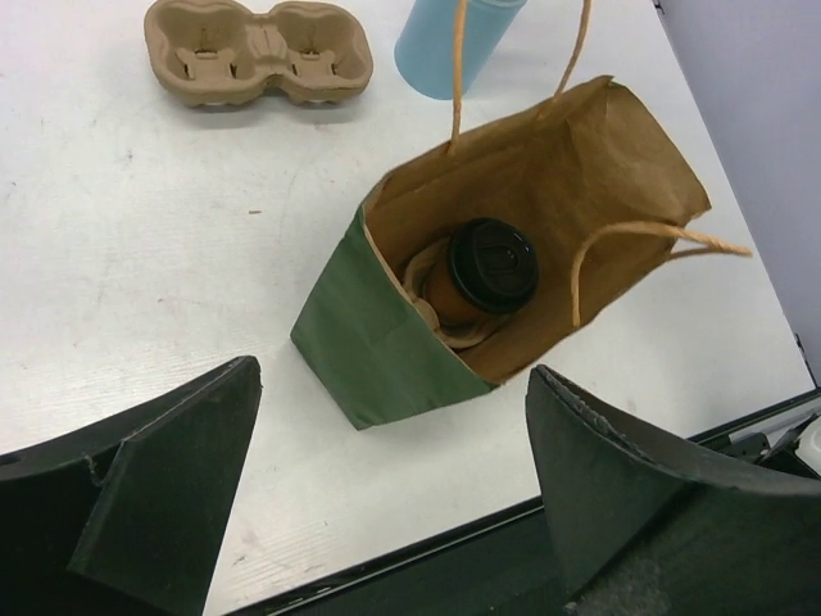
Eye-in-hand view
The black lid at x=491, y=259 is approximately 85 millimeters in width.
